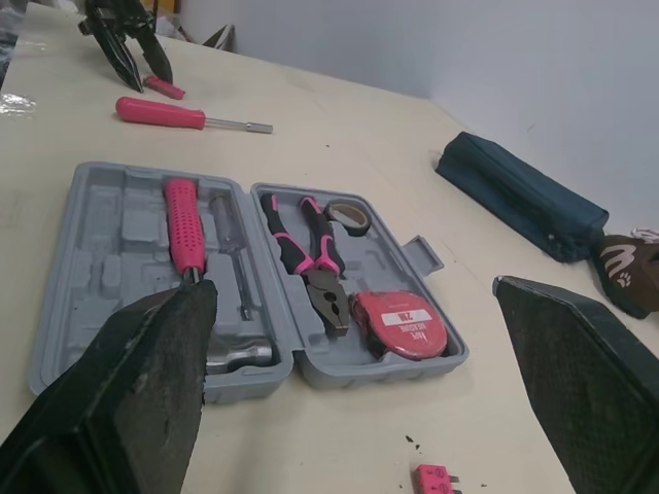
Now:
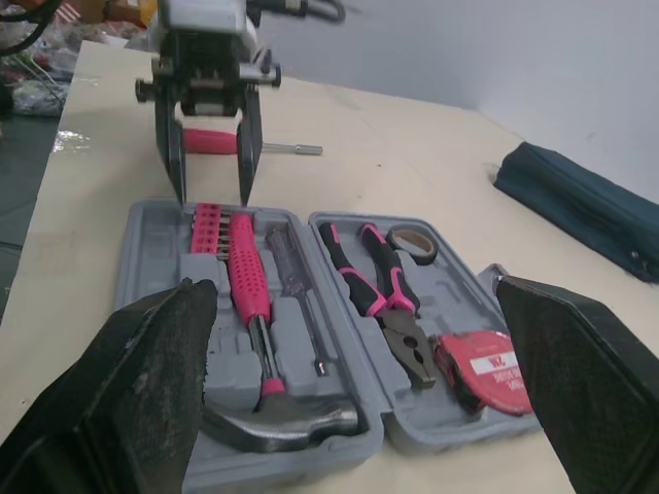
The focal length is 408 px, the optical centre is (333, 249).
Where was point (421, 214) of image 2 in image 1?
[360, 191]
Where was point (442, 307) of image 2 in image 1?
[366, 271]
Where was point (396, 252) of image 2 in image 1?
[331, 223]
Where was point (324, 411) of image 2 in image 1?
[243, 346]
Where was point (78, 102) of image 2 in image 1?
[24, 67]
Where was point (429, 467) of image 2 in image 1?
[336, 398]
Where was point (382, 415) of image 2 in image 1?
[294, 352]
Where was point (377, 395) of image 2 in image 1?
[292, 337]
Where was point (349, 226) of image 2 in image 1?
[290, 198]
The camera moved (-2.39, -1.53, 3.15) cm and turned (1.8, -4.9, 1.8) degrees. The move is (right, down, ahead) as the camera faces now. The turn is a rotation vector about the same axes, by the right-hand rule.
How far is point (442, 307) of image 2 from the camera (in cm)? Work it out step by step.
In image 1: (366, 271)
Lens distortion: small
Corrected for the turn = (366, 271) rotated by (-1.8, 4.9, -1.8) degrees = (402, 283)
Parallax in x = 402 - 442 = -40 px
Pixels from centre = 402 - 333 = 69 px
Depth = (focal length · move right - pixels from centre · move ahead) / parallax = (408 · (-2.39) - 69 · 3.15) / (-40) = (-975.12 - 217.35) / (-40) = -1192.47 / (-40) = 29.8 cm
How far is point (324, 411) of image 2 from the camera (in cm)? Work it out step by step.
In image 1: (243, 346)
Lens distortion: small
Corrected for the turn = (243, 346) rotated by (-1.8, 4.9, -1.8) degrees = (282, 360)
Parallax in y = 360 - 411 = -51 px
Pixels from centre = 360 - 249 = 111 px
Depth = (focal length · move down - pixels from centre · move ahead) / parallax = (408 · (-1.53) - 111 · 3.15) / (-51) = (-624.24 - 349.65) / (-51) = -973.89 / (-51) = 19.1 cm
